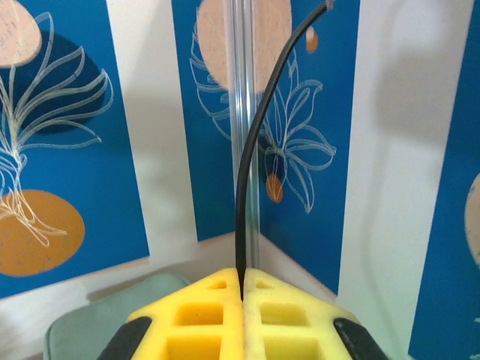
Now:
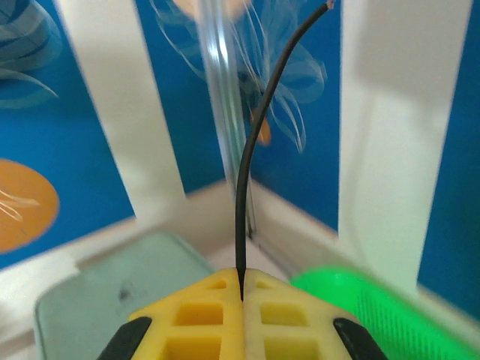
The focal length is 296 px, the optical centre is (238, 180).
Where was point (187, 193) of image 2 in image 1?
[199, 240]
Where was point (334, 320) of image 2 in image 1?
on the gripper
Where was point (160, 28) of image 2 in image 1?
[195, 94]
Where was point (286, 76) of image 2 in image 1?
[300, 146]
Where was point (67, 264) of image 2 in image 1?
[80, 295]
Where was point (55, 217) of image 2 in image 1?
[78, 248]
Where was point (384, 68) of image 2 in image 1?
[382, 153]
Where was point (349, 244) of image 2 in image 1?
[348, 305]
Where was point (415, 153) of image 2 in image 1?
[407, 227]
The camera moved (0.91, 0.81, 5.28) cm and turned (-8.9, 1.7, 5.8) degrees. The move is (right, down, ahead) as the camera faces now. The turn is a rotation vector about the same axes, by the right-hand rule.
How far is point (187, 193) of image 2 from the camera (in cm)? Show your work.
In image 1: (199, 240)
Lens distortion: small
Without the rotation = (199, 240) rotated by (8.9, -1.7, -5.8) degrees = (195, 197)
Shift in x = 195 - 187 = 8 px, too small to triangulate
Estimated depth ≈ 62.7 cm
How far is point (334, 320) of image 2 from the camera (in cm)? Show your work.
In image 1: it moves with the camera, so can't triangulate
Estimated depth ≈ 6.3 cm
